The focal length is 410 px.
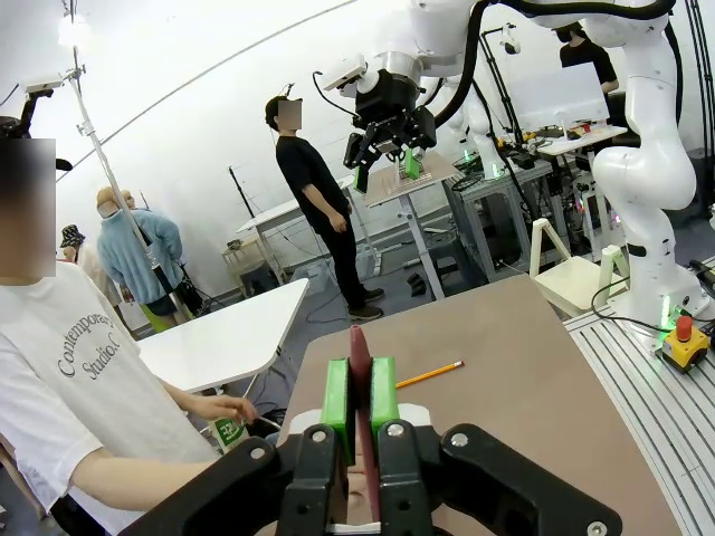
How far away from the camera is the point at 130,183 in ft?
14.77

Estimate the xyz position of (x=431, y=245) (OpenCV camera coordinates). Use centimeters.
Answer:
(49.5, -23.0, 280.7)

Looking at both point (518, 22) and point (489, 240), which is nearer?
point (489, 240)

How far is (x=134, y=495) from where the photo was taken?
412mm

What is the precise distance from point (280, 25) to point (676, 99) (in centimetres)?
424.9

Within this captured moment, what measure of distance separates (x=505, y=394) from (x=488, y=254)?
6.157ft

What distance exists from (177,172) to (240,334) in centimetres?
386.2

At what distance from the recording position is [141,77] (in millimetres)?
3968

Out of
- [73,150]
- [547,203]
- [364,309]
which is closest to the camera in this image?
[547,203]

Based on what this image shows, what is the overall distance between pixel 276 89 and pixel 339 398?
4528 mm

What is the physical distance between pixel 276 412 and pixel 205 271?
3.09 metres

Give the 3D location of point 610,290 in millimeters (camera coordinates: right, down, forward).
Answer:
(683, 35, 967)

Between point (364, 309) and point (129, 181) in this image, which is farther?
point (129, 181)

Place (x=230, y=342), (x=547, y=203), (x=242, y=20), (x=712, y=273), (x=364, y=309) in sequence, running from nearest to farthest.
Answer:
(x=712, y=273) < (x=230, y=342) < (x=547, y=203) < (x=364, y=309) < (x=242, y=20)

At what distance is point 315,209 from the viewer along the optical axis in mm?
2703

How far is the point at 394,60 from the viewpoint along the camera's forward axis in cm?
56.8

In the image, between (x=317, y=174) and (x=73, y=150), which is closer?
(x=317, y=174)

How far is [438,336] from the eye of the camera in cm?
87.7

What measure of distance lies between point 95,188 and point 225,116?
2141 millimetres

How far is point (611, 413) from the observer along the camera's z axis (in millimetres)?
502

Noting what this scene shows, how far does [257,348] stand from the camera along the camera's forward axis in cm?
117.8

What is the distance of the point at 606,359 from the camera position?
75.8cm

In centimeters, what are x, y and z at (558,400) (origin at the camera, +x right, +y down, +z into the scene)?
(31.4, 19.5, 57.6)
